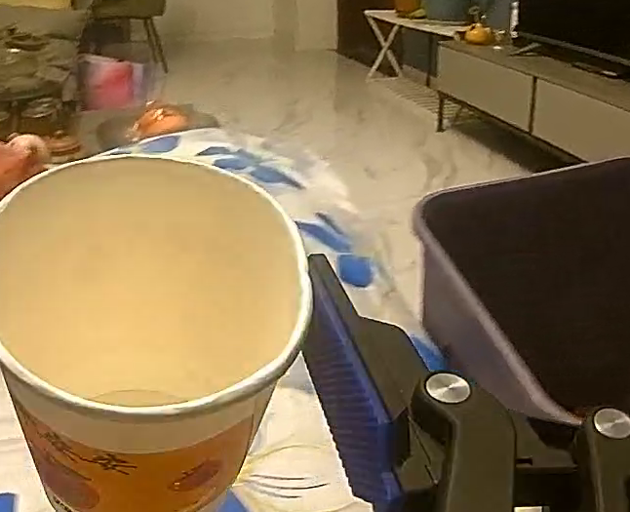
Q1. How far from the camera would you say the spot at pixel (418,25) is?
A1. 258.6 cm.

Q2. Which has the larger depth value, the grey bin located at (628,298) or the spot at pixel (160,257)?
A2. The grey bin located at (628,298).

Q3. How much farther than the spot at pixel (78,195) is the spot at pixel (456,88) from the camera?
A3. 222.2 cm.

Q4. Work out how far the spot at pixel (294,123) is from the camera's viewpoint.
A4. 267.7 cm.

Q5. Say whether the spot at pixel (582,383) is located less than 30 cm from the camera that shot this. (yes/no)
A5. No.

